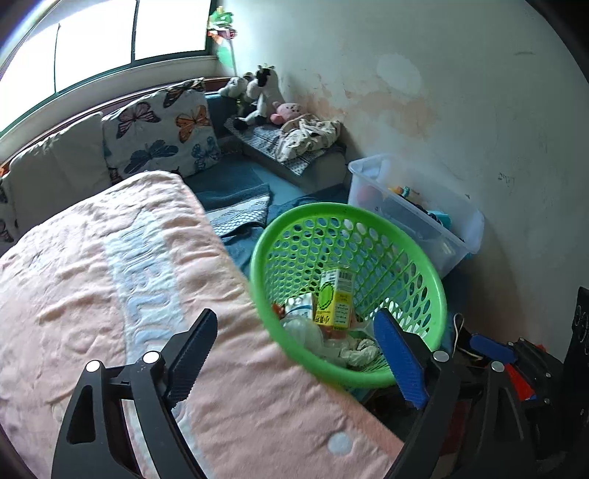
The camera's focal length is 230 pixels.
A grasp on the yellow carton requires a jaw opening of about six centimetres.
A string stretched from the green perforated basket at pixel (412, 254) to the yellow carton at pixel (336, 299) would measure fourteen centimetres.
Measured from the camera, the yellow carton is thirty-six centimetres away.
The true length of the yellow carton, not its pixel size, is ten centimetres.
